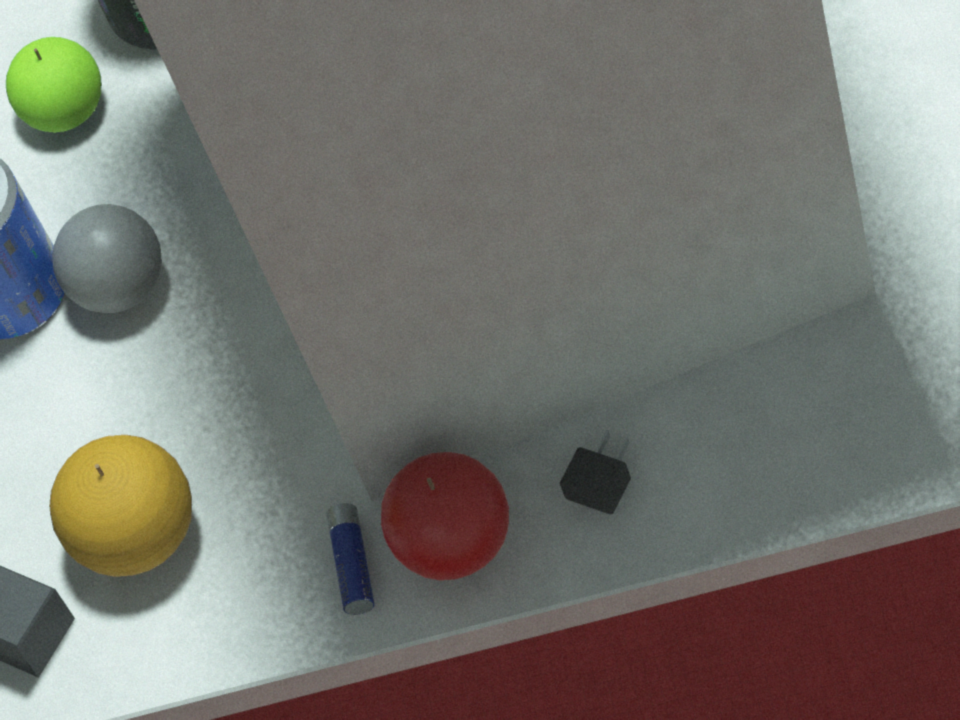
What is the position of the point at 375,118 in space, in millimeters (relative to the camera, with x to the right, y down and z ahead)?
(-52, -121, 1702)

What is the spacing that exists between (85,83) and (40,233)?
0.409 feet

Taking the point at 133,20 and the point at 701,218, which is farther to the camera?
the point at 133,20

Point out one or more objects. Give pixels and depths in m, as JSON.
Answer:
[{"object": "battery", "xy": [350, 559], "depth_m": 1.953}]

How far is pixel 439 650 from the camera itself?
1950 mm

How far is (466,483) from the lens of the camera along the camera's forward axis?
1.910 meters

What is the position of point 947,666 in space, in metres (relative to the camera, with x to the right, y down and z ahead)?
(0.385, 0.253, 2.796)

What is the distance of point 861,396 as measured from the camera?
6.438 ft

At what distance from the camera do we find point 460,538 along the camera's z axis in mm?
1903

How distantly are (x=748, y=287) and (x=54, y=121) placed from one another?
47.9cm

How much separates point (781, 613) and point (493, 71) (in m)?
1.225

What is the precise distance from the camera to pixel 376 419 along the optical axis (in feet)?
6.307

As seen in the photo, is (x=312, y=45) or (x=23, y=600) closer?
(x=312, y=45)

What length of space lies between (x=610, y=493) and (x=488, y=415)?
85mm

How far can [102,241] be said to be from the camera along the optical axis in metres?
2.043

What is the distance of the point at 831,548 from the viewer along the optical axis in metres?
1.932

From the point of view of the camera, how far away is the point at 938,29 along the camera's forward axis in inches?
81.94

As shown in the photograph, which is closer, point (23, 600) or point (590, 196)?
point (590, 196)
